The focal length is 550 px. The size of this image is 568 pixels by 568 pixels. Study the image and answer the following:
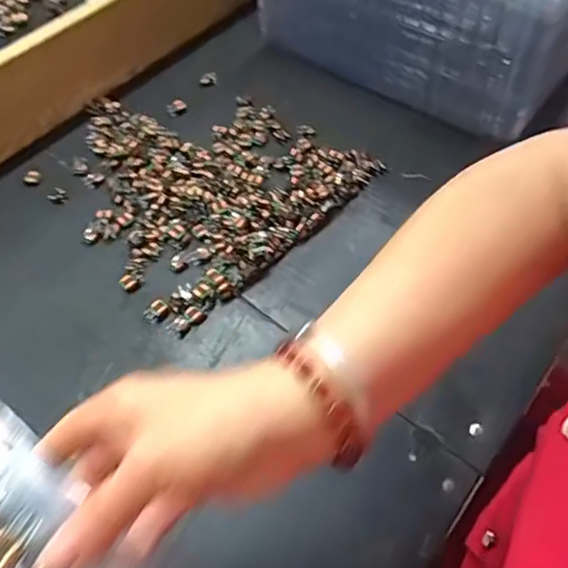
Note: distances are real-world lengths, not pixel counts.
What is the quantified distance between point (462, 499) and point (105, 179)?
0.457 metres

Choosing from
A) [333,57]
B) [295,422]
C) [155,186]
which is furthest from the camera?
[333,57]

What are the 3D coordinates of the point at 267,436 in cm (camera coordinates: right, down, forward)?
(-0.7, 5.9, 21.9)

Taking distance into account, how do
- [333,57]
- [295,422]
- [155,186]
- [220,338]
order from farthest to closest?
[333,57] > [155,186] > [220,338] > [295,422]

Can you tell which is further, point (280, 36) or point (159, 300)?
point (280, 36)

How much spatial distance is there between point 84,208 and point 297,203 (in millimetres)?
229

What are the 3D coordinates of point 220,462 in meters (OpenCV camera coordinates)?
(-0.025, 0.068, 0.216)

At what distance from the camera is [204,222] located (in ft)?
1.776

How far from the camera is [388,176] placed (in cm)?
57.1

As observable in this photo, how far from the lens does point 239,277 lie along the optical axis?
50.2 centimetres

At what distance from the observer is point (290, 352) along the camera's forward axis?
0.241 m

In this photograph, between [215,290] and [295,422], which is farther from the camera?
[215,290]

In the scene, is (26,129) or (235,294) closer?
(235,294)

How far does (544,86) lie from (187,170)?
358 mm

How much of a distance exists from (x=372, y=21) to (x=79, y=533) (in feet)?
1.798

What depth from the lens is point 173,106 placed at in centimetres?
63.7

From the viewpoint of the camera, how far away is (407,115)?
0.618 metres

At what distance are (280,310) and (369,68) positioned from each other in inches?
12.22

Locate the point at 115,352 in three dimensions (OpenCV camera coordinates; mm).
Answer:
(-146, 59, 476)

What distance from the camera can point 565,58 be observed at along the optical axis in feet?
1.631

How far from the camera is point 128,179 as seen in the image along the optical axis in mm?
577

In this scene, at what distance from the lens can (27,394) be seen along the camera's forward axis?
1.561ft

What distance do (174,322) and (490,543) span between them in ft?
0.966
